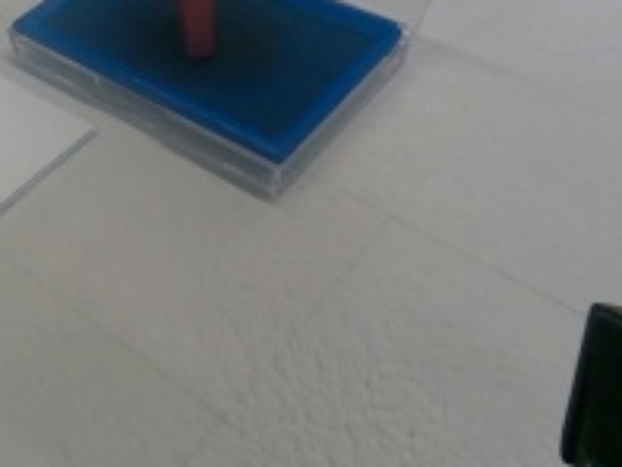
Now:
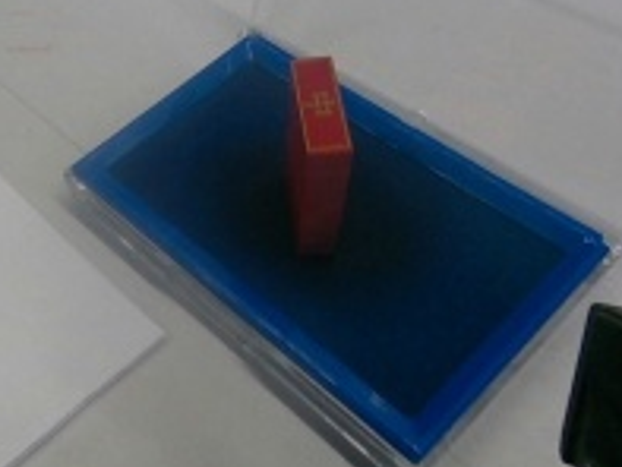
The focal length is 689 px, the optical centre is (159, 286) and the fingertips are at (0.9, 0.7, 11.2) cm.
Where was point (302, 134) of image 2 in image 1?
out of view
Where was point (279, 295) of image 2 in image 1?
[174, 81]
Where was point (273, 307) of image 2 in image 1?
[170, 88]
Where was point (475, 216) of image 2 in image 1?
[309, 23]
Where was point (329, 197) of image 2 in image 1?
out of view
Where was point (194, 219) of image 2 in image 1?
[109, 46]
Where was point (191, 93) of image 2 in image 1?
out of view
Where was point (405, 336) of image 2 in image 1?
[265, 94]
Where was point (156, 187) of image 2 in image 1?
[79, 31]
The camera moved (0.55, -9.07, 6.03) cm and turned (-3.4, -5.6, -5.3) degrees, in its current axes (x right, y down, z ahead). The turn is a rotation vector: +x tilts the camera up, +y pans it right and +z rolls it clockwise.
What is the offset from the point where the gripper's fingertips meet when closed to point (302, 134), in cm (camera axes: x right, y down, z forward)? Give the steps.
Same point in image 1: out of view, so can't triangulate
Depth ≈ 16.0 cm
Right of the camera = (x - centre x) · depth / focal length = (302 - 159) · 16.0 / 689 = 3.3 cm
Down from the camera = (y - centre y) · depth / focal length = (134 - 286) · 16.0 / 689 = -3.5 cm
Offset = (right, down, depth) - fingertips = (3.3, -3.5, 16.0) - (0.9, 0.7, 11.2) = (2.4, -4.2, 4.8) cm
Between the fingers? no
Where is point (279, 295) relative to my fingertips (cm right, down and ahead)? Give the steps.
Same point in image 1: (174, 81)
Lens distortion: small
Without the rotation = (174, 81) rotated by (3.4, 5.6, 5.3) degrees = (264, 39)
Parallax in y = 39 - 295 = -256 px
Pixels from centre = 39 - 286 = -247 px
Depth = (focal length · move down - pixels from centre · move ahead) / parallax = (689 · (-9.07) - (-247) · 6.03) / (-256) = (-6249.23 - (-1489.41)) / (-256) = -4759.82 / (-256) = 18.6 cm
Right of the camera = (x - centre x) · depth / focal length = (279 - 159) · 18.6 / 689 = 3.2 cm
Down from the camera = (y - centre y) · depth / focal length = (295 - 286) · 18.6 / 689 = 0.2 cm
Offset = (right, down, depth) - fingertips = (3.2, 0.2, 18.6) - (0.9, 0.7, 11.2) = (2.3, -0.5, 7.4) cm
Between the fingers? no
